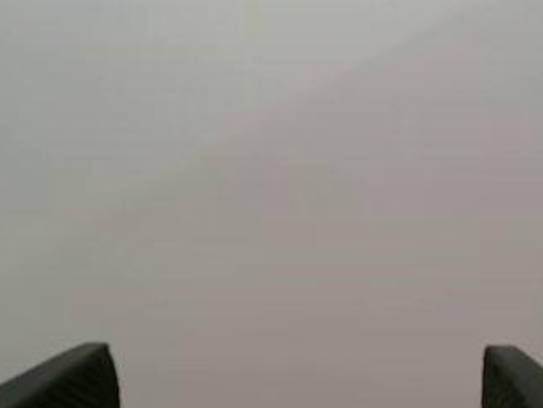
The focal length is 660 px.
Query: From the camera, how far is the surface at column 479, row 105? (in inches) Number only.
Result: 18.3
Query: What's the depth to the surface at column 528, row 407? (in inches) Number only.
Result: 3.4
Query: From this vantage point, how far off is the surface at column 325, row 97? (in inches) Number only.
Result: 18.2
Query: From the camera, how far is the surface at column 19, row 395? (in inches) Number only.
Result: 3.7
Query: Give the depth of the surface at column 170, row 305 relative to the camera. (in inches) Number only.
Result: 18.6
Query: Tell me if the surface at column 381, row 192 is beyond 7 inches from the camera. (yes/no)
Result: Yes.
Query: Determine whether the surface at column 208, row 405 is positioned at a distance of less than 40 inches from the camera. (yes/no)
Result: Yes.
